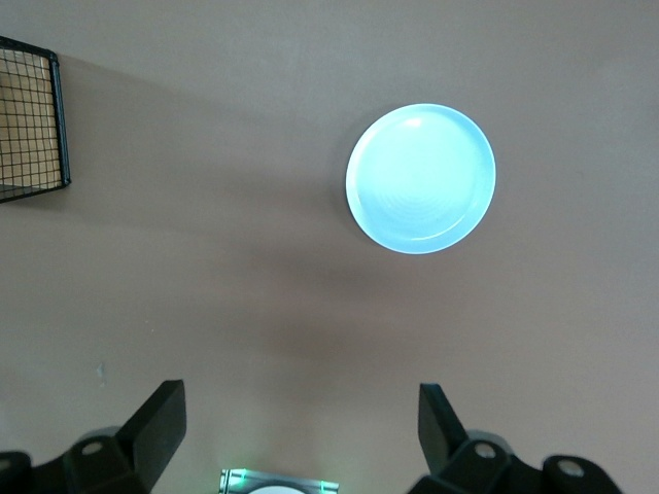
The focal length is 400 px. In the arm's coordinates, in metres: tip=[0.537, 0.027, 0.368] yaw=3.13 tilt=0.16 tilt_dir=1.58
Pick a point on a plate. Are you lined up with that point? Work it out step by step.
Plate: at (420, 179)
Where the gripper would land: (319, 216)
Offset right in the picture ~ 0.129 m
Offset up in the picture ~ 0.047 m
Picture right, in the arm's axes = (cos(yaw), sin(yaw)) = (cos(3.13), sin(3.13)) = (-1.000, 0.012)
Picture up, in the arm's axes = (-sin(yaw), cos(yaw)) = (-0.012, -1.000)
Move = offset right * picture right + offset up * picture up = 0.129 * (-1.000, 0.012) + 0.047 * (-0.012, -1.000) = (-0.130, -0.045) m
Goal = tip + move = (0.537, 0.027) + (-0.130, -0.045) = (0.407, -0.018) m
Length of the move = sqrt((-0.130)**2 + (-0.045)**2) = 0.138 m
Lined up (within 0.02 m)? 0.138 >= 0.02, so no
